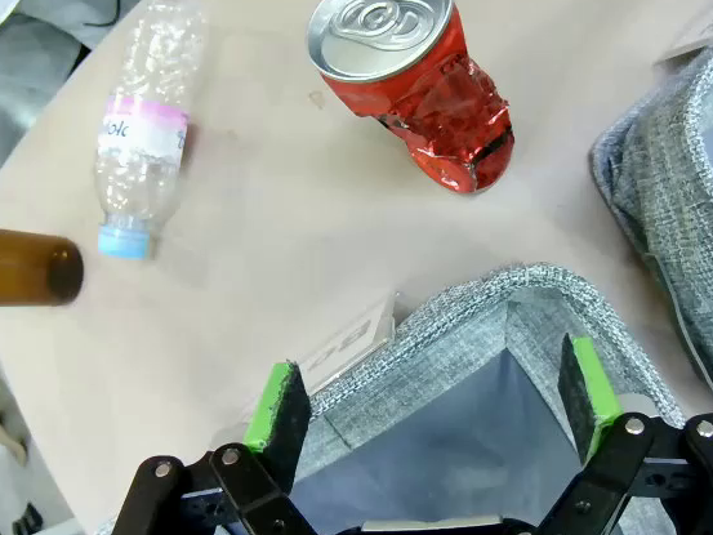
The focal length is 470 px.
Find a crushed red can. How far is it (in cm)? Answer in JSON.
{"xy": [417, 75], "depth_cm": 13.9}
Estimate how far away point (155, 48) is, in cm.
25.3
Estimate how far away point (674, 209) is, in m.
0.142
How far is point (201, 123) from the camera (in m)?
0.297
